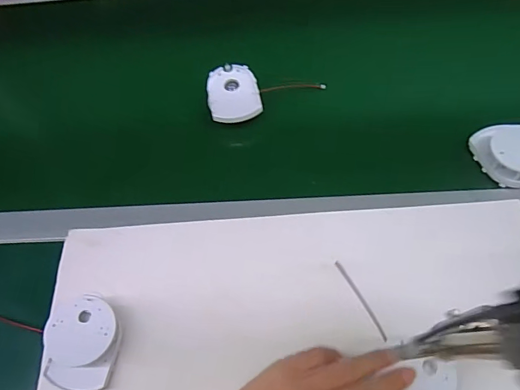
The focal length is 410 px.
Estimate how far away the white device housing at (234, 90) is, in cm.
50.7
